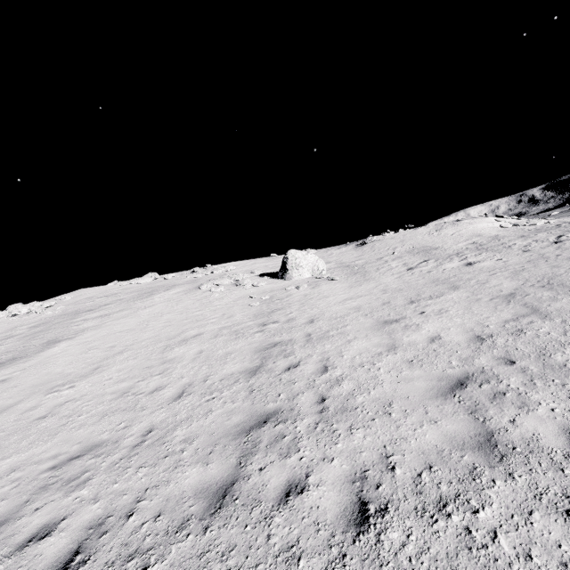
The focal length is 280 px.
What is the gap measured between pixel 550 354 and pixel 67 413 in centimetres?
1237

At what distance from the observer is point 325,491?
162 inches

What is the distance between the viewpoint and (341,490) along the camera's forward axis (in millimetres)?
4059

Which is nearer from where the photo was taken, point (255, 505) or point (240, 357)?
point (255, 505)

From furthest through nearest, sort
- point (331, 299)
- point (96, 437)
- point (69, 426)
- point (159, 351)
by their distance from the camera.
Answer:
1. point (331, 299)
2. point (159, 351)
3. point (69, 426)
4. point (96, 437)

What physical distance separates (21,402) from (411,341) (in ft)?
41.8

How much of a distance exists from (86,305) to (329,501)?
2436 cm

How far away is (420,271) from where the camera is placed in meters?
16.7

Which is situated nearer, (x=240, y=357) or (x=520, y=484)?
(x=520, y=484)

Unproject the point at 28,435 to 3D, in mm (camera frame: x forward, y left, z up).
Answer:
(7555, 6787, -4002)

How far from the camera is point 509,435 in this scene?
14.0 feet

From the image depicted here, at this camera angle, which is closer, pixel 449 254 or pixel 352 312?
pixel 352 312

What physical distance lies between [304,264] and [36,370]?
50.8ft

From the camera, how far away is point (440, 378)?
243 inches

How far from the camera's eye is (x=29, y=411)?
28.9 feet

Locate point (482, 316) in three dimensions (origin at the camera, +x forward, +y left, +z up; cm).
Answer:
(873, -605, -97)

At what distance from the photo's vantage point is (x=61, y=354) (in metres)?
13.2

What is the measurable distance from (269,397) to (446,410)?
12.5 ft

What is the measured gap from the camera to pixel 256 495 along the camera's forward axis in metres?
4.32

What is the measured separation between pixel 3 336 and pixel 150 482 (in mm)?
19958

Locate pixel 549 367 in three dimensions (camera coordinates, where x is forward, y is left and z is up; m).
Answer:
(5.63, -5.23, -1.63)

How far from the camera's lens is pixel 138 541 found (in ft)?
13.2

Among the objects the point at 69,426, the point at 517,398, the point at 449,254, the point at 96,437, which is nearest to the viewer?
the point at 517,398
